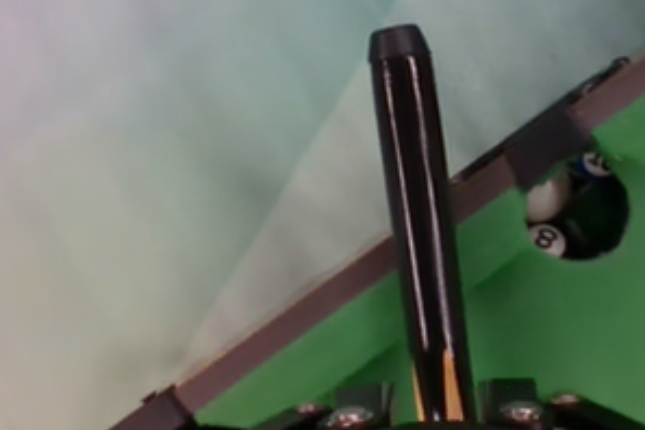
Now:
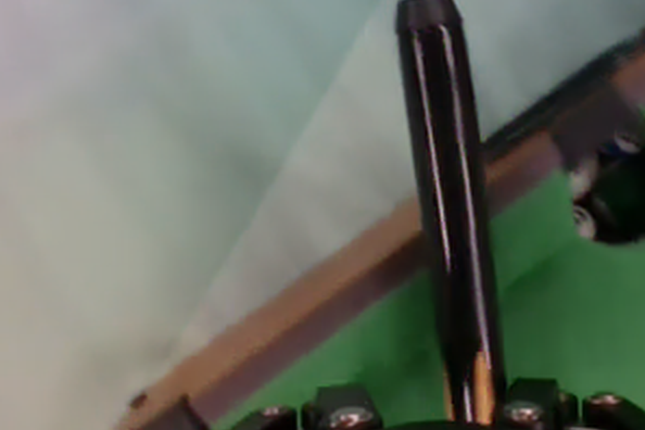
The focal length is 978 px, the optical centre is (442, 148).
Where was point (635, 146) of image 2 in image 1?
[602, 169]
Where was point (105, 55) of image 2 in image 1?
[131, 83]
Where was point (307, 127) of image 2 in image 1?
[309, 149]
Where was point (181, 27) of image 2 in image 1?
[198, 57]
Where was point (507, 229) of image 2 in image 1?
[466, 241]
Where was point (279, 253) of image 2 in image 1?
[281, 265]
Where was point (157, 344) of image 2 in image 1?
[170, 347]
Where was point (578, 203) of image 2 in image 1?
[548, 222]
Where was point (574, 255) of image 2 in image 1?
[535, 267]
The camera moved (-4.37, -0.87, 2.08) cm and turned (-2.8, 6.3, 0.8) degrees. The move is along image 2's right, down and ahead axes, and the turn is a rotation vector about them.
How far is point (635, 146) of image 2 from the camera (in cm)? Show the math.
In image 1: (602, 169)
Lens distortion: small
Corrected for the turn = (602, 169) rotated by (2.8, -6.3, -0.8) degrees = (493, 120)
Shift in x = 493 - 635 = -142 px
Pixels from centre = 493 - 442 = 51 px
Depth = (focal length · move right - pixels from centre · move ahead) / shift = (978 · (-4.37) - 51 · 2.08) / (-142) = (-4273.86 - 106.08) / (-142) = -4379.94 / (-142) = 30.8 cm
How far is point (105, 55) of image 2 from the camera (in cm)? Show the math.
In image 1: (131, 83)
Lens distortion: small
Corrected for the turn = (131, 83) rotated by (2.8, -6.3, -0.8) degrees = (5, 36)
Shift in x = 5 - 105 = -100 px
Pixels from centre = 5 - 442 = -437 px
Depth = (focal length · move right - pixels from centre · move ahead) / shift = (978 · (-4.37) - (-437) · 2.08) / (-100) = (-4273.86 - (-908.96)) / (-100) = -3364.9 / (-100) = 33.6 cm
